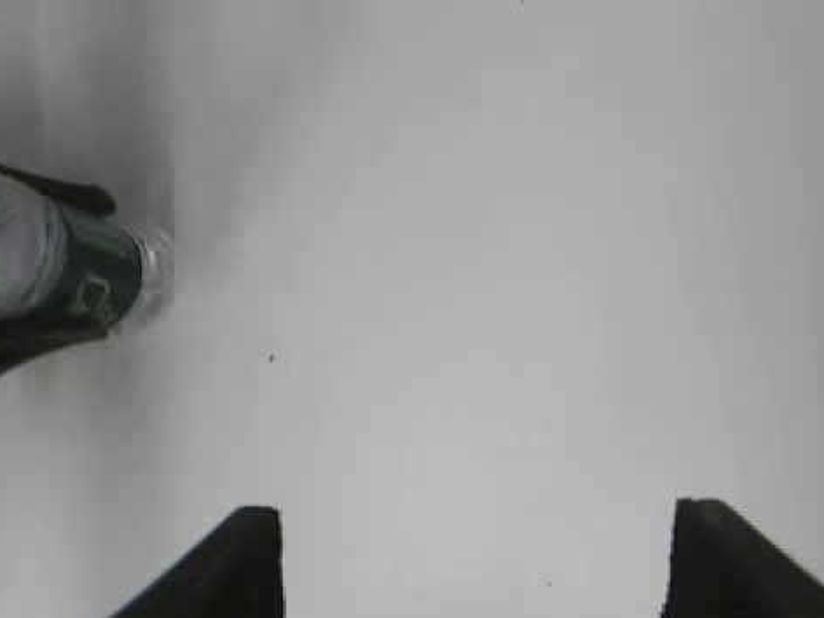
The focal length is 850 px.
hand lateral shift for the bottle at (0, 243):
Left 0.17 m.
